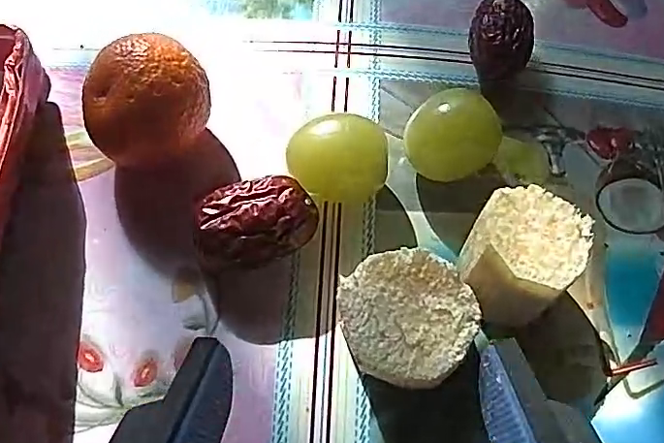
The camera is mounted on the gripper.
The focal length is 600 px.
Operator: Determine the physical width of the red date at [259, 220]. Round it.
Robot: about 2 cm
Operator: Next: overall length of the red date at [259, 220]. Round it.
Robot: about 3 cm
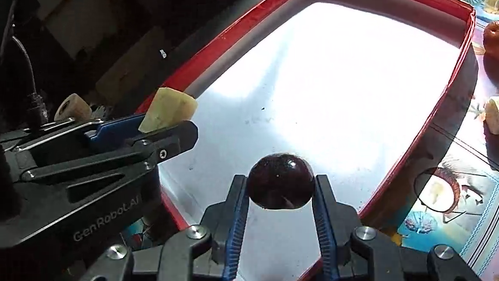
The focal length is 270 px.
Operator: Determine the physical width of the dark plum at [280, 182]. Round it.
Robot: about 3 cm
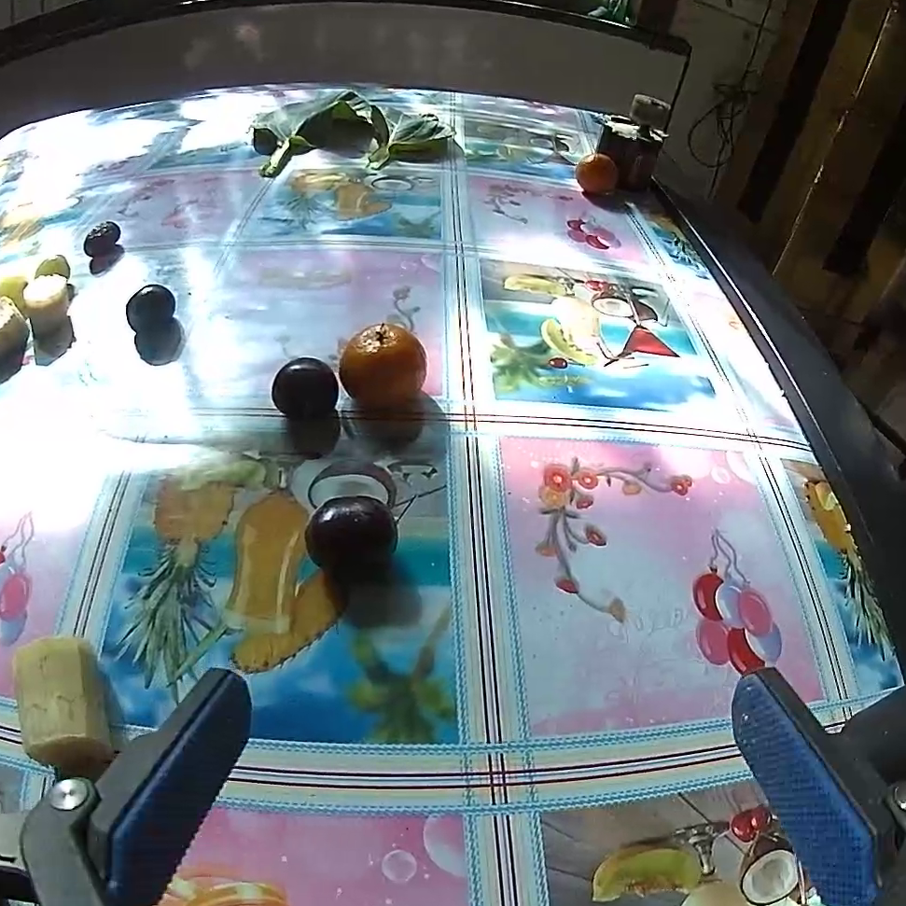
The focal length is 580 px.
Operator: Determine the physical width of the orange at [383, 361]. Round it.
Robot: about 4 cm
